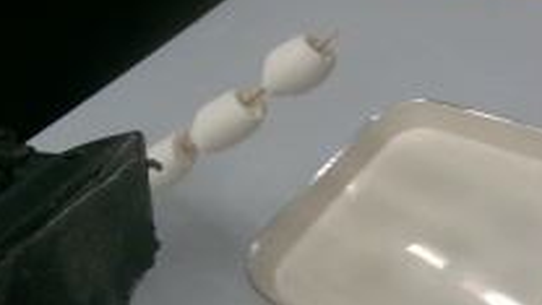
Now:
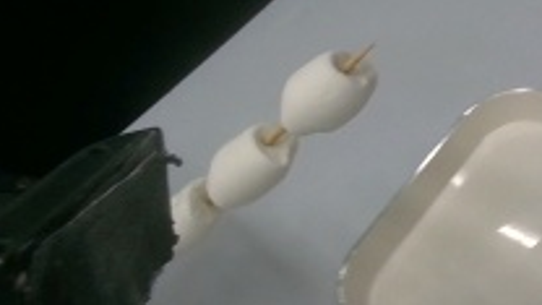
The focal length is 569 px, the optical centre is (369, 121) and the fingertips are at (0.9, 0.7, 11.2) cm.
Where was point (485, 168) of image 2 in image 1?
[385, 167]
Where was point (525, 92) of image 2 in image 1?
[425, 102]
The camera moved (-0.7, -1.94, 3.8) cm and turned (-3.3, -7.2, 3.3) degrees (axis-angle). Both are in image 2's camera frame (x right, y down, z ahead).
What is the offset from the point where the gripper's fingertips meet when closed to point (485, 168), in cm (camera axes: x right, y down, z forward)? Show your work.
In image 1: (385, 167)
Lens distortion: small
Corrected for the turn = (385, 167) rotated by (3.3, 7.2, -3.3) degrees = (459, 131)
Parallax in y = 131 - 168 = -37 px
Pixels from centre = 131 - 121 = 10 px
Depth = (focal length * move down - pixels from centre * move ahead) / parallax = (569 * (-1.94) - 10 * 3.8) / (-37) = (-1103.86 - 38) / (-37) = -1141.86 / (-37) = 30.9 cm
Right of the camera = (x - centre x) * depth / focal length = (485 - 369) * 30.9 / 569 = 6.3 cm
Down from the camera = (y - centre y) * depth / focal length = (168 - 121) * 30.9 / 569 = 2.6 cm
From the fingertips = (right, down, depth) - fingertips = (6.3, 2.6, 30.9) - (0.9, 0.7, 11.2) = (5.4, 1.9, 19.7) cm
Between the fingers? no
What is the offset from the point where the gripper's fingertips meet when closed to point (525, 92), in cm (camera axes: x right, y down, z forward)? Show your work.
In image 1: (425, 102)
Lens distortion: small
Corrected for the turn = (425, 102) rotated by (3.3, 7.2, -3.3) degrees = (497, 63)
Parallax in y = 63 - 92 = -29 px
Pixels from centre = 63 - 121 = -58 px
Depth = (focal length * move down - pixels from centre * move ahead) / parallax = (569 * (-1.94) - (-58) * 3.8) / (-29) = (-1103.86 - (-220.4)) / (-29) = -883.46 / (-29) = 30.5 cm
Right of the camera = (x - centre x) * depth / focal length = (525 - 369) * 30.5 / 569 = 8.4 cm
Down from the camera = (y - centre y) * depth / focal length = (92 - 121) * 30.5 / 569 = -1.6 cm
From the fingertips = (right, down, depth) - fingertips = (8.4, -1.6, 30.5) - (0.9, 0.7, 11.2) = (7.5, -2.3, 19.3) cm
Between the fingers? no
